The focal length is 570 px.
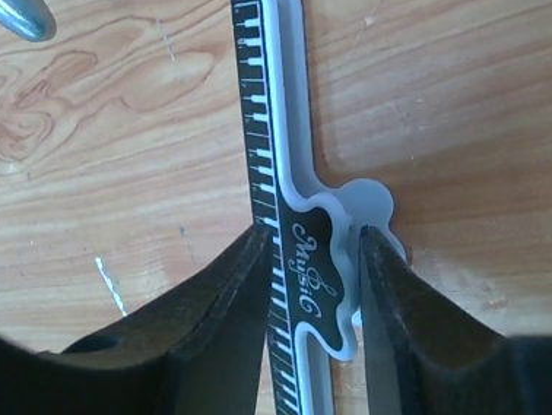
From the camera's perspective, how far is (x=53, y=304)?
0.846 ft

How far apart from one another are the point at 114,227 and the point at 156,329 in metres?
0.14

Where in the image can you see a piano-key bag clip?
(278, 260)

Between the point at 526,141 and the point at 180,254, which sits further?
the point at 180,254

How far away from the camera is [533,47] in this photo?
0.12 meters

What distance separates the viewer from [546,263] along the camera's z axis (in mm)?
131

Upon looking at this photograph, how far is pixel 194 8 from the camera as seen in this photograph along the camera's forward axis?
0.17 m

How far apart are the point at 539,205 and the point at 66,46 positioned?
6.54 inches

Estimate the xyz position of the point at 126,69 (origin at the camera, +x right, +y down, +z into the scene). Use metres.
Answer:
(-0.049, -0.046, 0.192)

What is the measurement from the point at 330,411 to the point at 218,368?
0.10 m

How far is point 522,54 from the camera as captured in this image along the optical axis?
120 millimetres

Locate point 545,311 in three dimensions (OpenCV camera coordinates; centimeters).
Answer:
(6.6, 2.6, 13.5)

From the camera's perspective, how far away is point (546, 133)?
0.400ft

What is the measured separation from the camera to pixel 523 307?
13.7 cm

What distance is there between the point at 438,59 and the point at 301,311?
77 mm

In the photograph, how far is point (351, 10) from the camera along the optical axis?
14.0 cm

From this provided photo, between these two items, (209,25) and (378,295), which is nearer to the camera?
(378,295)

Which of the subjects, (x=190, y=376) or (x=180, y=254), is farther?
(x=180, y=254)
